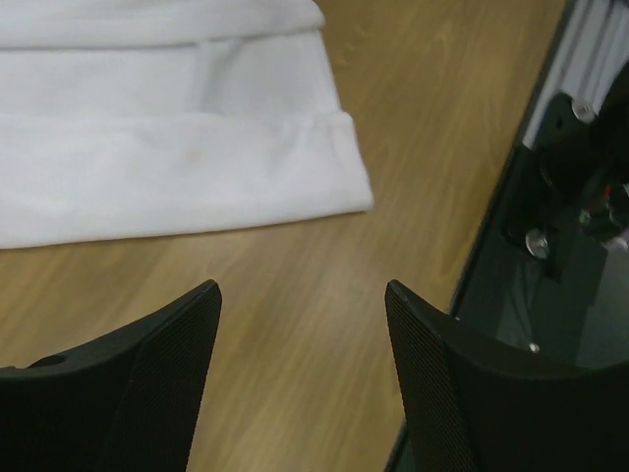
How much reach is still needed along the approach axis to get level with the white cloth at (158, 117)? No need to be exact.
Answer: Around 19 centimeters.
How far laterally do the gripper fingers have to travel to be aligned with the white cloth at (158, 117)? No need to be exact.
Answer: Left: 12 centimeters.
